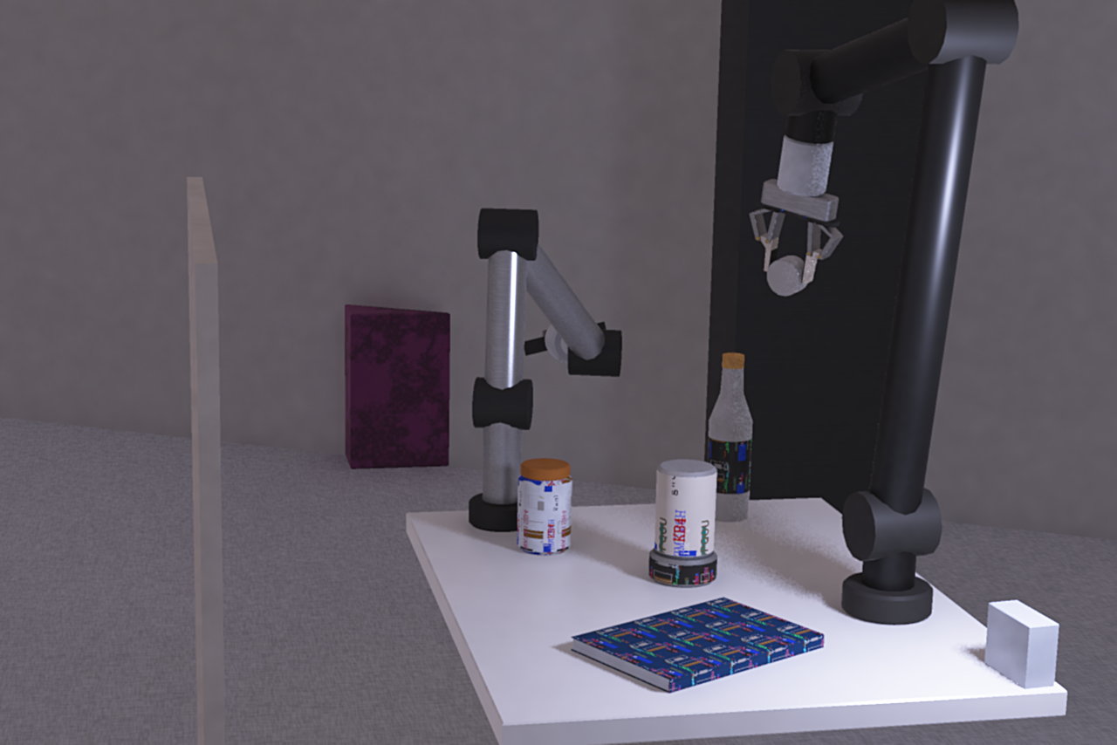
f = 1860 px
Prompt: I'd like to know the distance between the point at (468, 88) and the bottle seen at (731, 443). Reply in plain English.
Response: The point at (468, 88) and the bottle seen at (731, 443) are 2.69 metres apart.

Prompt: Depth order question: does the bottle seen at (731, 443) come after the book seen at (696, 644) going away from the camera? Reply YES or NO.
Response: YES

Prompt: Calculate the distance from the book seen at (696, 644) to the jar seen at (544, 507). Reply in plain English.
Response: The jar seen at (544, 507) lies at a distance from the book seen at (696, 644) of about 0.40 metres.

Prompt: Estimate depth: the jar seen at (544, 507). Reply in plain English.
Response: Measured from the camera, the jar seen at (544, 507) is 2.39 metres away.

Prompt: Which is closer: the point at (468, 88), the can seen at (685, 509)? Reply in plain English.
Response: In this photo, of the point at (468, 88) and the can seen at (685, 509), the one closer to the camera is the can seen at (685, 509).

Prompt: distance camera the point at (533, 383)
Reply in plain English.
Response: The estimated depth of the point at (533, 383) from the camera is 5.15 metres.

